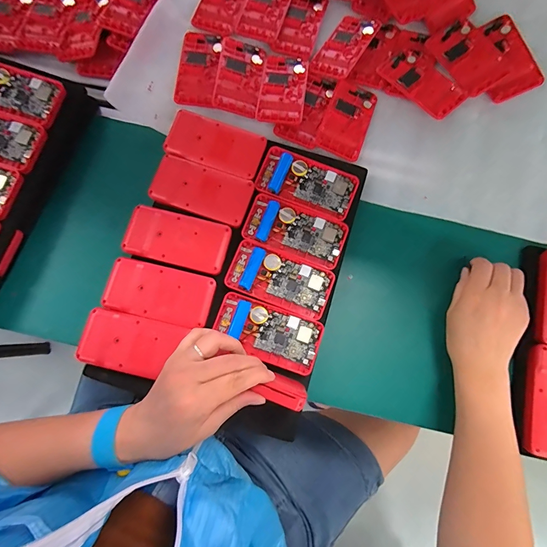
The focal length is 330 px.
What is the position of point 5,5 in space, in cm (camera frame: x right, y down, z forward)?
(-37.3, -37.4, 47.2)

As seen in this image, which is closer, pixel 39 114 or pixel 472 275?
pixel 472 275

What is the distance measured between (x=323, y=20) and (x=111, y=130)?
0.349 metres

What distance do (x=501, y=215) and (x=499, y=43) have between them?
0.245m

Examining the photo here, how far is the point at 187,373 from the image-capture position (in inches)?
11.32

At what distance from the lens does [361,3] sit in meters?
0.492

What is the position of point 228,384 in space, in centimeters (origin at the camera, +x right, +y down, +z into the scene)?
(-4.0, 9.8, 28.8)

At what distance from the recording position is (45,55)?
45.5 centimetres

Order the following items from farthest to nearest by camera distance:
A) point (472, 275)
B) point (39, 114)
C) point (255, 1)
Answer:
point (255, 1) → point (39, 114) → point (472, 275)

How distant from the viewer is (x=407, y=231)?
42.1cm

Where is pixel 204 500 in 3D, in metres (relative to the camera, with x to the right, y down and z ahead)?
(-0.055, 0.182, 0.260)

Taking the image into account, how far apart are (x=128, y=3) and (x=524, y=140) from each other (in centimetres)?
56.9

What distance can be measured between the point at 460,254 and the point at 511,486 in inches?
9.84

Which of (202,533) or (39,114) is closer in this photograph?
(202,533)

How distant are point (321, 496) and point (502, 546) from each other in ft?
0.858

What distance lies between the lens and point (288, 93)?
1.475 ft

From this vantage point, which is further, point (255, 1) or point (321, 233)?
point (255, 1)

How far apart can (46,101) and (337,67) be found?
0.379m

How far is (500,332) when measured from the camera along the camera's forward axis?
339 millimetres

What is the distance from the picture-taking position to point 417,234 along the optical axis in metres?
0.419

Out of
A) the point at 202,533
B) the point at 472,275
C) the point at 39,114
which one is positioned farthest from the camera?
the point at 39,114

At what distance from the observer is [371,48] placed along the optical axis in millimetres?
472

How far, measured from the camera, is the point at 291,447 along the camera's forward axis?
1.707 feet
